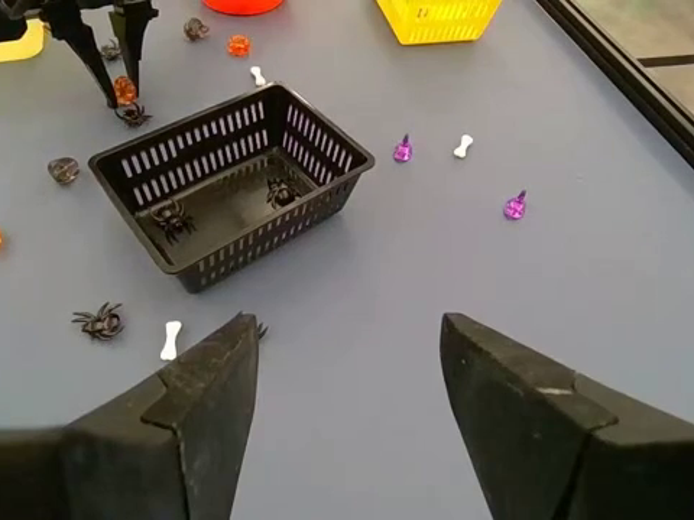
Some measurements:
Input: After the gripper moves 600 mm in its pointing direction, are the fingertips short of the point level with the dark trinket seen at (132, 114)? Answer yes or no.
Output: No
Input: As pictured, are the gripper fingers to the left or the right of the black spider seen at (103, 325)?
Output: Right
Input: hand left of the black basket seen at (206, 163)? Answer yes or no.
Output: No
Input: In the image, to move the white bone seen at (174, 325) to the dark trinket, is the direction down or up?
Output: Up
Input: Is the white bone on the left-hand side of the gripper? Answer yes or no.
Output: Yes
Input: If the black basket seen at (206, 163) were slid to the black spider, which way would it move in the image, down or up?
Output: Down
